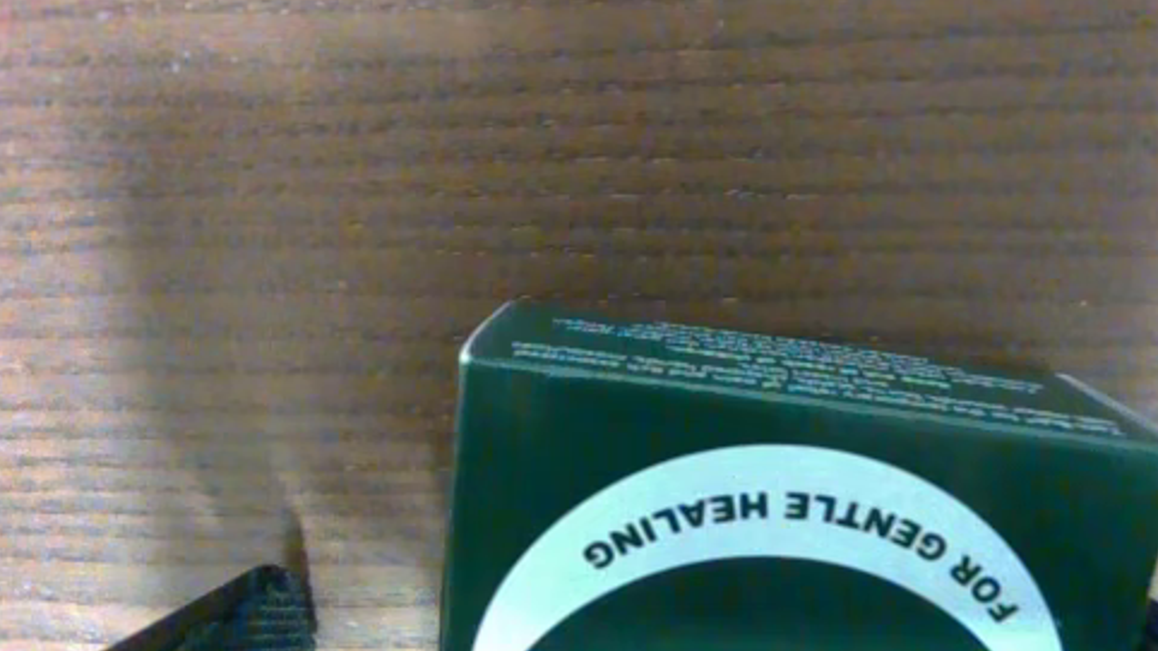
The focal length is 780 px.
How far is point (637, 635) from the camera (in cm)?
6.8
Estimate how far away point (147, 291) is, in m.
0.09
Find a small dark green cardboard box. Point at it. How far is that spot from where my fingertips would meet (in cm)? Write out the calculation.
Where the fingertips would meet: pixel (644, 605), depth: about 9.5 cm
Small dark green cardboard box: pixel (803, 541), depth: about 6.6 cm
Forward = object depth - fingertip depth = 6.6 - 9.5 = -2.9 cm
Right of the fingertips: about 1.4 cm
Down from the fingertips: about -1.6 cm
Total distance = sqrt(forward^2 + right^2 + down^2) = sqrt((-2.9)^2 + 1.4^2 + (-1.6)^2) = 3.6 cm
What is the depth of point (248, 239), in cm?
8.6
